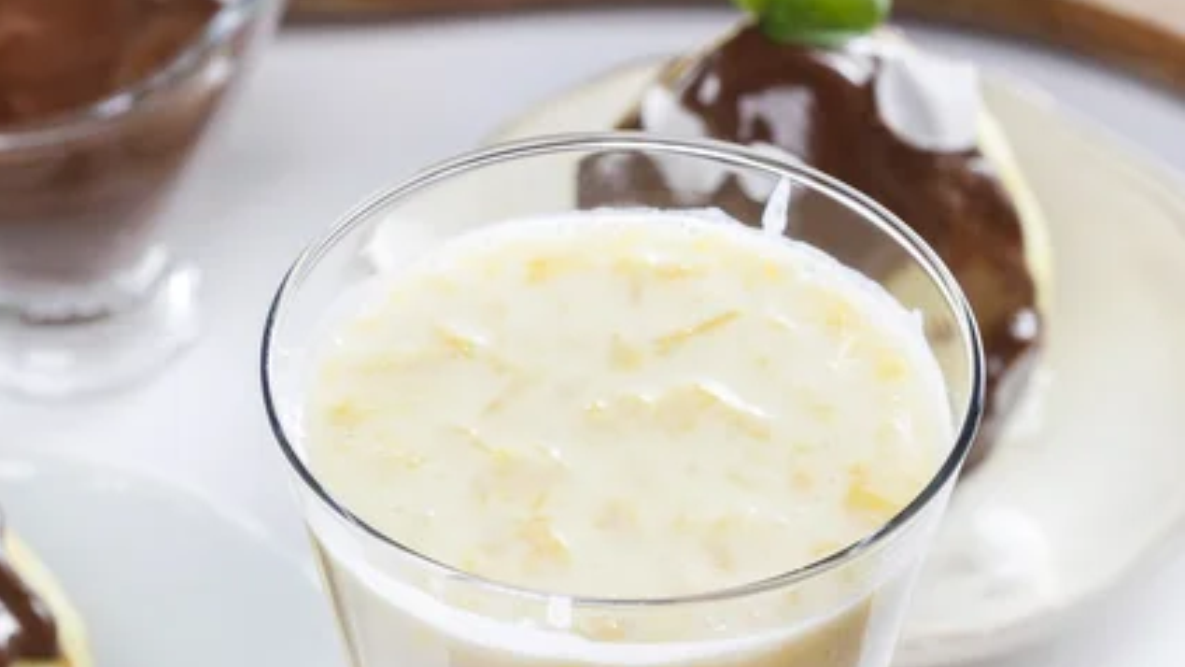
distance to pixel (149, 351) minus distance to the glass rim at (676, 149): 16.9 cm.
nearest pick (the glass base at (71, 337), pixel (609, 550)): Pixel (609, 550).
pixel (497, 21) distance from viewpoint: 60.7 cm.
